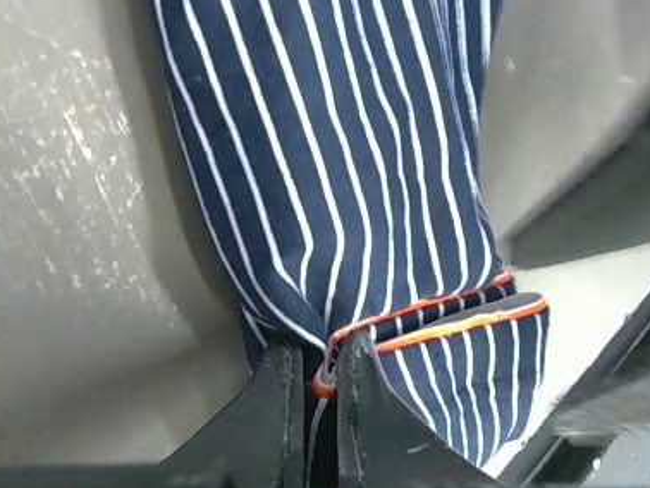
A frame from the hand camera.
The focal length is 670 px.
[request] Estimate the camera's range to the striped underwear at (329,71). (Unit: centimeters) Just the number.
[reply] 13.9
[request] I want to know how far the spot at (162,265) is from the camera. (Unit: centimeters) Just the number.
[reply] 13.5
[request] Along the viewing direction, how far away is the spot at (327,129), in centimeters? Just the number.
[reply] 13.9
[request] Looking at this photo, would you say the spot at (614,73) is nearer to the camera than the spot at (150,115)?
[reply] nope
